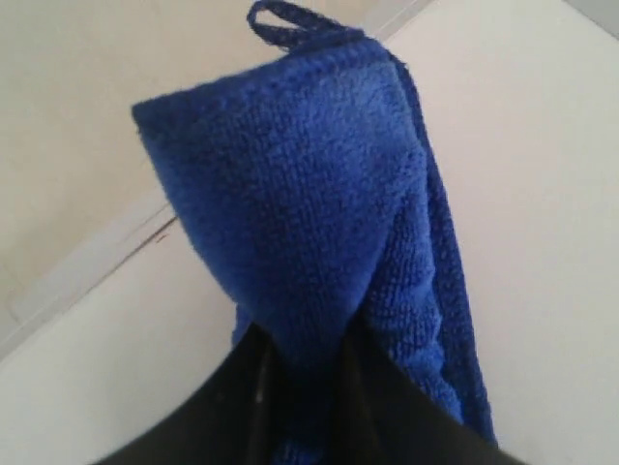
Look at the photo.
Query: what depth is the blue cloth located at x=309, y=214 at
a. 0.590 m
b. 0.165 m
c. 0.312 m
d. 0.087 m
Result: d. 0.087 m
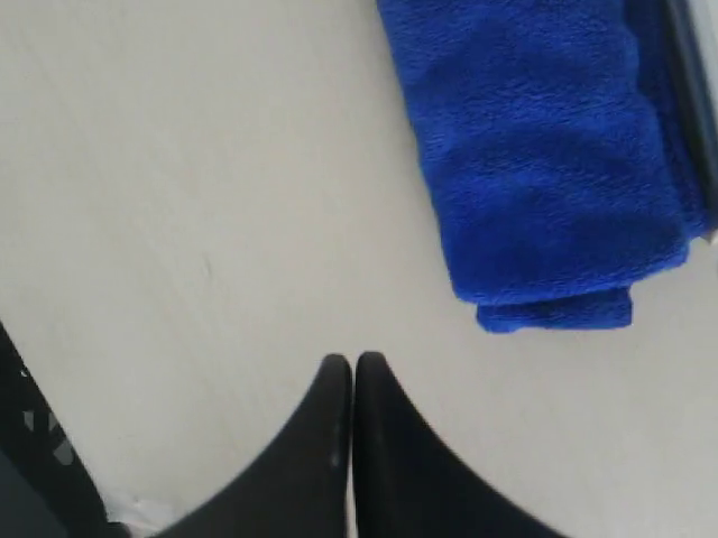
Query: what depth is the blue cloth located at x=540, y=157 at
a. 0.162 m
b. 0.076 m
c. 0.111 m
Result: a. 0.162 m
